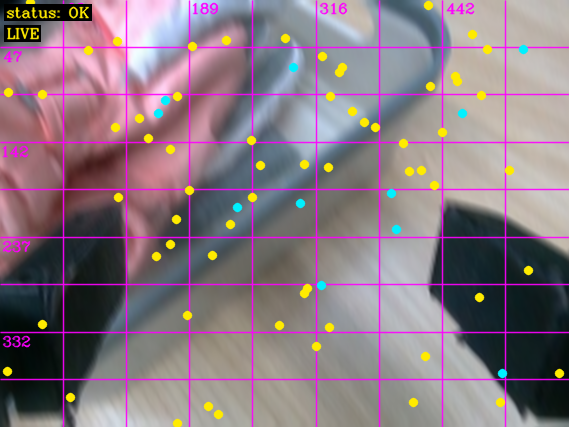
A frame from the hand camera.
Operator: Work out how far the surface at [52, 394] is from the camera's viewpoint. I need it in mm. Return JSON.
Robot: {"answer_mm": 62}
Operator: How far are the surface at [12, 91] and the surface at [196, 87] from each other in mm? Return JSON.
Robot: {"answer_mm": 79}
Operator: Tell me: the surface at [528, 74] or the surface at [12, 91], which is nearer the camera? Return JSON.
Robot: {"answer": "surface at [12, 91]"}
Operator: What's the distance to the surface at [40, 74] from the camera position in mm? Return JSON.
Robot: {"answer_mm": 137}
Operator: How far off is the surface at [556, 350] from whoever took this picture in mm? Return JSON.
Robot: {"answer_mm": 70}
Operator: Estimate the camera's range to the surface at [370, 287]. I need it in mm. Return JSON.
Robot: {"answer_mm": 241}
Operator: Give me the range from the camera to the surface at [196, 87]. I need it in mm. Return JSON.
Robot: {"answer_mm": 190}
